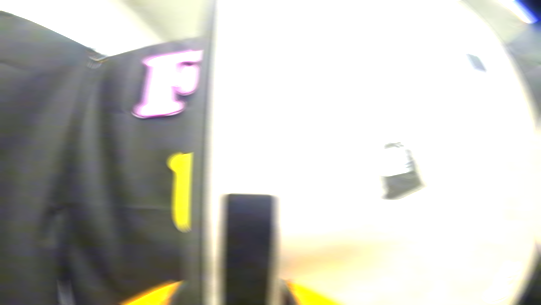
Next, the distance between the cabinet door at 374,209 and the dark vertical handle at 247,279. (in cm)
Roughly 9.6 cm in a straight line.

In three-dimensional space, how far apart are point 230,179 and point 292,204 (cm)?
Close to 4.3 cm.

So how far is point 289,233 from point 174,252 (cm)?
It's about 65.8 cm.

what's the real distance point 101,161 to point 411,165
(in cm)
That's roughly 88.9 cm.

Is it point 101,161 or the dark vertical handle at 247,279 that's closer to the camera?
The nearer one is the dark vertical handle at 247,279.

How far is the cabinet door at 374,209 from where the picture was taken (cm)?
14.0 cm from the camera.

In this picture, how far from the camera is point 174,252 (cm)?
Roughly 63.8 cm from the viewpoint.

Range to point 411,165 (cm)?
The camera is 14.5 cm from point 411,165.

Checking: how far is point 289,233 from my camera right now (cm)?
13.9 cm or so.

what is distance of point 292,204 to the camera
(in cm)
14.3 cm or so.

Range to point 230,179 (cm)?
14.9 cm or so.

